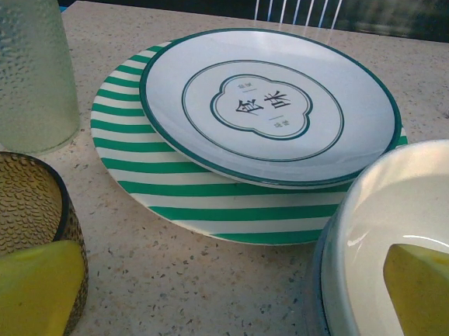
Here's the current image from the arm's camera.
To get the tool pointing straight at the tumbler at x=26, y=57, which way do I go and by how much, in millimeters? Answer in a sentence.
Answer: For the TCP to aim directly at the tumbler at x=26, y=57, the required in-plane correction is 120 mm to the left and 42 mm up.
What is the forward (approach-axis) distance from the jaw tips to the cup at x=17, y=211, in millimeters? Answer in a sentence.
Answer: Depth-wise, along the approach, the cup at x=17, y=211 lies in front of the fingers by 37 mm.
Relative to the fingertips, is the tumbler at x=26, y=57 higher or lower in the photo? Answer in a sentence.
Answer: The tumbler at x=26, y=57 is higher in the photo.
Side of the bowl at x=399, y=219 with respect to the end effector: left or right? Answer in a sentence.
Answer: To line up with the bowl at x=399, y=219, the gripper must shift right.
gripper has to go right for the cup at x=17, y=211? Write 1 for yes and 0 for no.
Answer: 0
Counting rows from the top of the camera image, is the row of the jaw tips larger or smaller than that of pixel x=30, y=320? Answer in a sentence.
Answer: The row number is smaller for the jaw tips.
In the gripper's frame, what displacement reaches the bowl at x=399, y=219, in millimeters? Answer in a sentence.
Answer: The gripper should go 81 mm to the right, 23 mm down and 48 mm forward.
